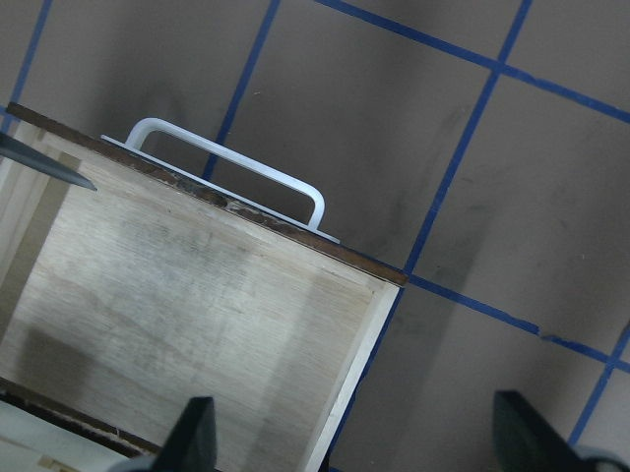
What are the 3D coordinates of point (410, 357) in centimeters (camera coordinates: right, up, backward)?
(10.4, -13.1, -50.0)

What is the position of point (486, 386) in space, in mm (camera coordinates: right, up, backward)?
(185, -162, -496)

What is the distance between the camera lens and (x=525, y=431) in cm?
12.2

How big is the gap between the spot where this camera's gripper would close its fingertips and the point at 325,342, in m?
0.230

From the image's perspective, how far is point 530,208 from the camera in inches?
18.77

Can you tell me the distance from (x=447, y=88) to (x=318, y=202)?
22.0 cm

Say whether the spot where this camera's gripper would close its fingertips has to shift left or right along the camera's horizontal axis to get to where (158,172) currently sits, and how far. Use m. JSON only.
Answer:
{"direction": "left", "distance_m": 0.125}

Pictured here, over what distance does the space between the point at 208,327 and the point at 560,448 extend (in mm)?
319

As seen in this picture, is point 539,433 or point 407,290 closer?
point 539,433

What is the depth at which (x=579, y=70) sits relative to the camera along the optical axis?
461 millimetres

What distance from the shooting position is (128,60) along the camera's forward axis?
49.8 centimetres

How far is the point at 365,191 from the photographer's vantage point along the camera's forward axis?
48.9cm

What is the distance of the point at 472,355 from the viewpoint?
49.4cm

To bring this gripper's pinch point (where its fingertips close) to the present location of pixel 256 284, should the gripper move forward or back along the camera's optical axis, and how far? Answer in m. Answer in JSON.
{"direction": "forward", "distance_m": 0.230}

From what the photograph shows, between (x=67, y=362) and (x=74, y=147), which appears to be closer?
(x=74, y=147)

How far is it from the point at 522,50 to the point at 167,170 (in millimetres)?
372

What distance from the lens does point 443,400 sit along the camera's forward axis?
1.644 feet

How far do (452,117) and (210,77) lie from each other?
0.261 metres

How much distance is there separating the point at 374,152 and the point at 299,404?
10.33 inches

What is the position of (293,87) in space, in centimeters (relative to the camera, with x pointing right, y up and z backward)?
(-2.4, 16.1, -48.6)

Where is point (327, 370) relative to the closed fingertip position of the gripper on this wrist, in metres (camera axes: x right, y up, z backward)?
(-0.003, -0.055, -0.228)

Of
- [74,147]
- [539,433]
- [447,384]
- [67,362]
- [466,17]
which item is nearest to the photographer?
[539,433]

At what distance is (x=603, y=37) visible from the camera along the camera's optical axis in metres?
0.456

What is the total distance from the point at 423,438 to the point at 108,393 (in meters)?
0.331

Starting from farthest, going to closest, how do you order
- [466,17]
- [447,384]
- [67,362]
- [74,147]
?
[447,384] > [466,17] > [67,362] > [74,147]

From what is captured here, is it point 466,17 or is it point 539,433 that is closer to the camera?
point 539,433

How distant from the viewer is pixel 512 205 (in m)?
0.478
